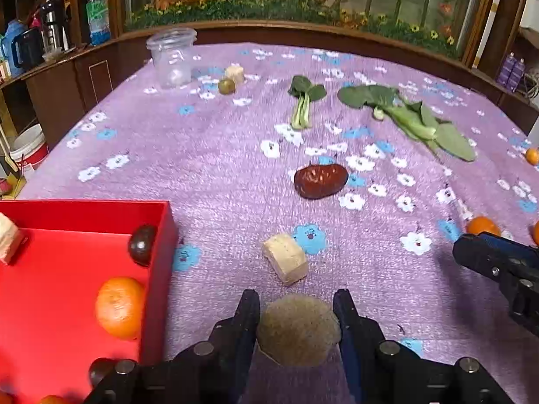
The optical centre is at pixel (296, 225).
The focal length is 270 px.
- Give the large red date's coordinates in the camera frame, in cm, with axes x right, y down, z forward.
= [1.8, -3.5, 20.1]
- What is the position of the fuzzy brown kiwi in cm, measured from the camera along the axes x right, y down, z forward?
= [0.1, 4.3, 9.9]
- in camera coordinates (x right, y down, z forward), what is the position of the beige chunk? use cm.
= [-0.6, 1.7, 14.6]
